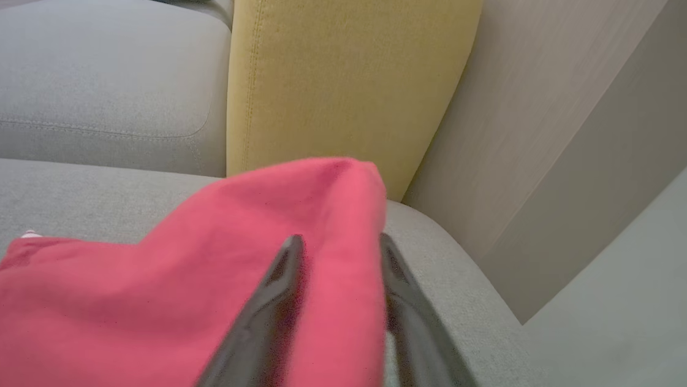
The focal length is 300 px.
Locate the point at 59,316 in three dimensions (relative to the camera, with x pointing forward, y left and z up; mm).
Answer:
(118, 123, -52)

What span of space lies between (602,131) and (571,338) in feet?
0.774

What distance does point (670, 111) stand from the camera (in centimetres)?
27.7

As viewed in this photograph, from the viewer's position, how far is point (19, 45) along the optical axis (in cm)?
47.1

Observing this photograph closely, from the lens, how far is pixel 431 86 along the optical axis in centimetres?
42.5

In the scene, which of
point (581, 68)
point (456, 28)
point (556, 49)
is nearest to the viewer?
point (581, 68)

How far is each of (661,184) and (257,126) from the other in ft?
1.435

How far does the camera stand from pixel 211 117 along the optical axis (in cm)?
53.5

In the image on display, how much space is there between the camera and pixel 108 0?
3.148 feet

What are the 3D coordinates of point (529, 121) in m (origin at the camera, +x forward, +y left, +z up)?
(0.366, -0.218, 0.084)

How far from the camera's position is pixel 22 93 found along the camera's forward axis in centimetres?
38.8

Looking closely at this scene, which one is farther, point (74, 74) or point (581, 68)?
point (74, 74)

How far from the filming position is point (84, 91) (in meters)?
0.428

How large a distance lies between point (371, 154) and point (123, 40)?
60.1cm

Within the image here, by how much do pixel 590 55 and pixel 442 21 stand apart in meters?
0.162

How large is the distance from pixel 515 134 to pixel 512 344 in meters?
0.250

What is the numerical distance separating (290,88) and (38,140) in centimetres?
33.9

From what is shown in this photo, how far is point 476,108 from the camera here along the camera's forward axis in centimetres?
43.8

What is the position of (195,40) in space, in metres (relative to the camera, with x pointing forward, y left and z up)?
(0.846, 0.407, 0.421)

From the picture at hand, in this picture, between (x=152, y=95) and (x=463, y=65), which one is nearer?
(x=463, y=65)

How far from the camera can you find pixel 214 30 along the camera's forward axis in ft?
3.423

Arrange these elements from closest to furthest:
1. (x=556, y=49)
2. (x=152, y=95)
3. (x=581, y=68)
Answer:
1. (x=581, y=68)
2. (x=556, y=49)
3. (x=152, y=95)
